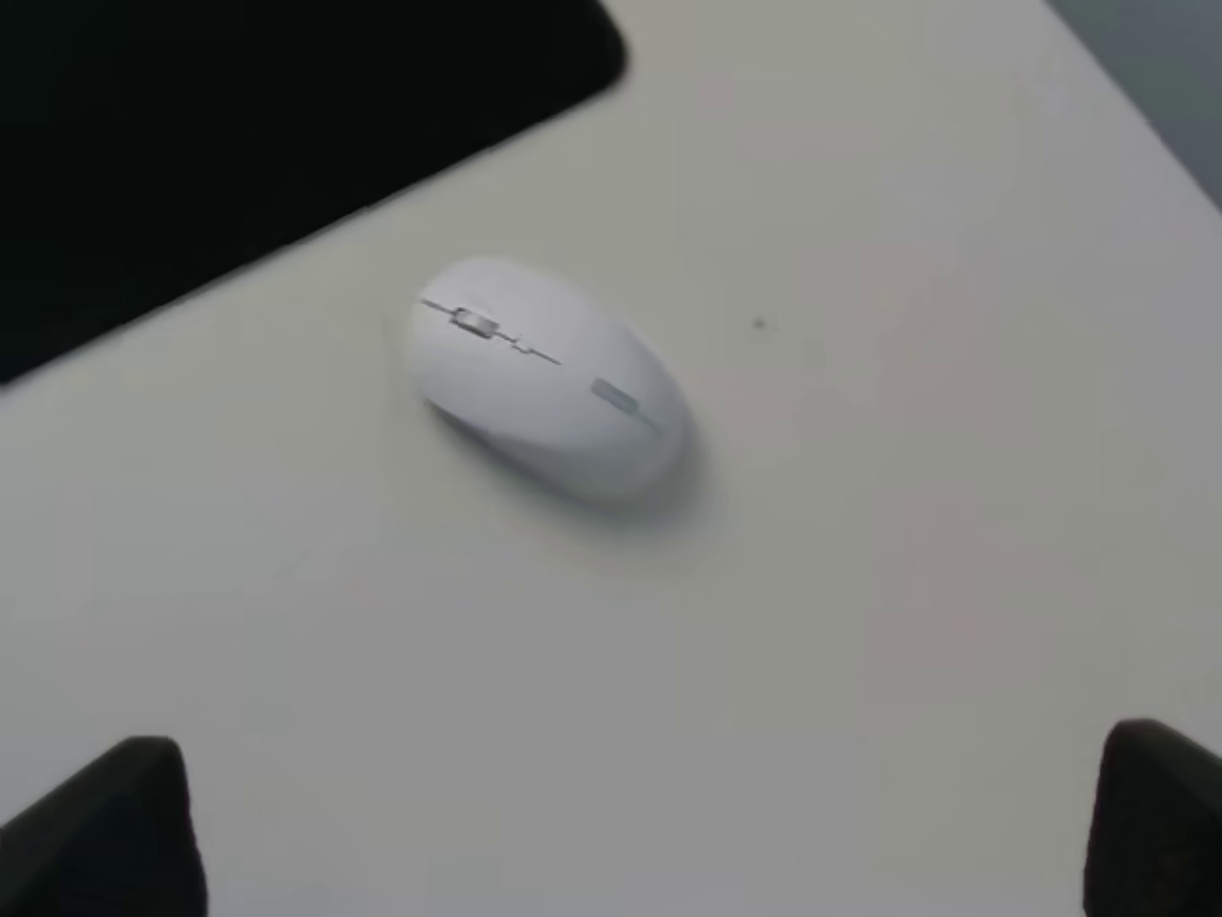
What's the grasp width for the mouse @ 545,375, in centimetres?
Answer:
It measures about 6.6 cm.
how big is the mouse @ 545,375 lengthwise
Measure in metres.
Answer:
0.114 m, roughly.
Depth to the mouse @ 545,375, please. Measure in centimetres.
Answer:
It's roughly 40.1 cm from the lens.
